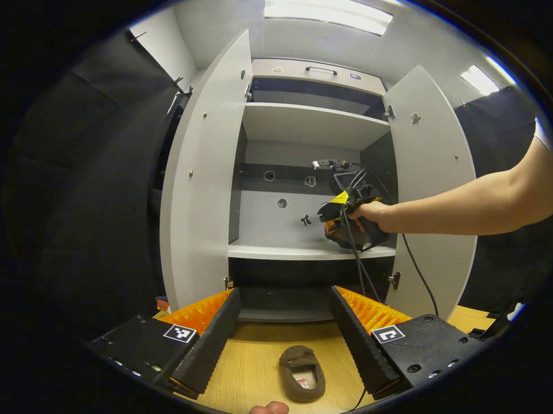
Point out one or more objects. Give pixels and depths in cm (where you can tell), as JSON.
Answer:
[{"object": "cabinet", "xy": [305, 123], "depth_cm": 54.2}, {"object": "brown slipper", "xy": [301, 372]}, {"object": "shelf", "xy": [305, 251]}, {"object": "wooden table", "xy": [247, 368]}]

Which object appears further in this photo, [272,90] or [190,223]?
[272,90]

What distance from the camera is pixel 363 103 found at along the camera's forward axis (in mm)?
549

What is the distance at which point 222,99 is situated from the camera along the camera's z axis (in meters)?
0.262

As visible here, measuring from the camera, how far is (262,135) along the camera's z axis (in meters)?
0.660

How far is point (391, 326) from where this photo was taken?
2.41 inches

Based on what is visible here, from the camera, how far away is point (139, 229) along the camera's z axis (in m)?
0.618

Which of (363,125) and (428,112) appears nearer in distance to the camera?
(428,112)

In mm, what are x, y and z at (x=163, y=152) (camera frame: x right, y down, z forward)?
(-582, -313, 772)

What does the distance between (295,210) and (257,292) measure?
0.367 m

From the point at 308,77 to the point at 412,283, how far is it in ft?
2.501

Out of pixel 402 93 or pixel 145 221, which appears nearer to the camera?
pixel 402 93

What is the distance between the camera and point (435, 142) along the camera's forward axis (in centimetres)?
27.8

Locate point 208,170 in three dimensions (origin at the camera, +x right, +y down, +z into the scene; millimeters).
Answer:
(-106, -64, 265)

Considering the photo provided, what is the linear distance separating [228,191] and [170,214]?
256 mm

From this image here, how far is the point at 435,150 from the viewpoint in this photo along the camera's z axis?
284 mm

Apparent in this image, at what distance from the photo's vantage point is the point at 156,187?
2.471 feet

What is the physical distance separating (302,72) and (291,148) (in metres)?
0.348
